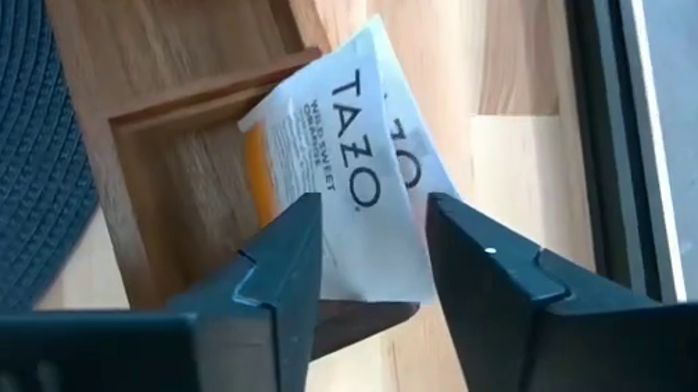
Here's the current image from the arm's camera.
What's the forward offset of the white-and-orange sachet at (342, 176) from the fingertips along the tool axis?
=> 1.0cm or so.
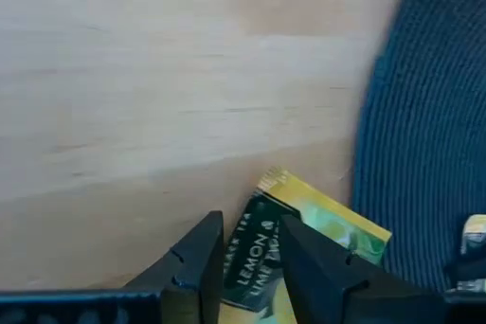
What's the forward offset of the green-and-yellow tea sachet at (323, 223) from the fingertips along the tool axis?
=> 1.3cm or so.
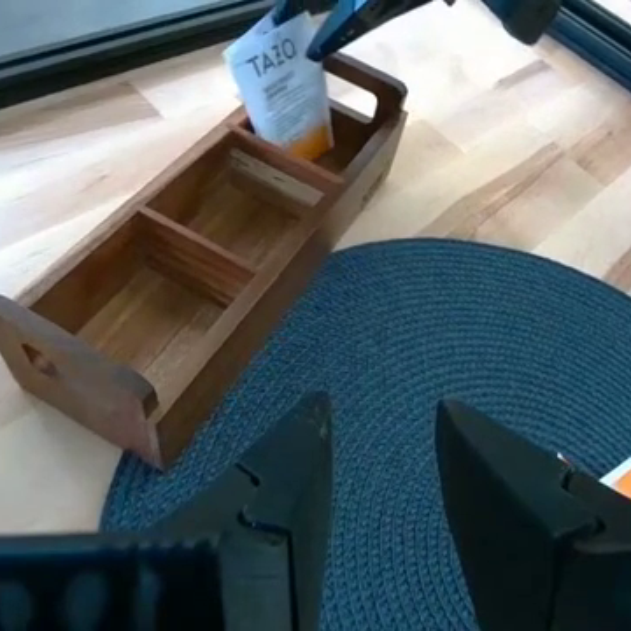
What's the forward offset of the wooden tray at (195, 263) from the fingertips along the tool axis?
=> 16.7cm or so.
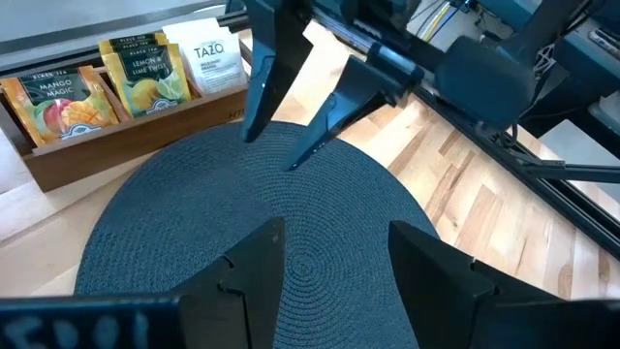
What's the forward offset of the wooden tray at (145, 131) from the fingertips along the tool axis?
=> 19.9cm or so.
